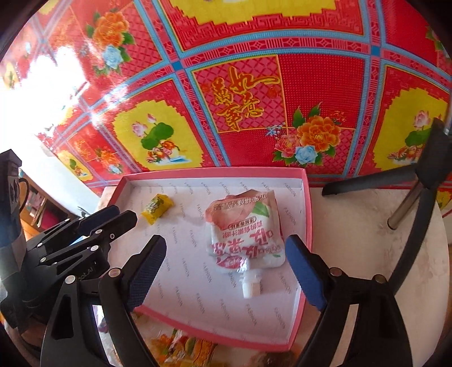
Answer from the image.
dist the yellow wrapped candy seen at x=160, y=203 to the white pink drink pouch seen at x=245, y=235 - 13 cm
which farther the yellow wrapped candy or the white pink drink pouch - The yellow wrapped candy
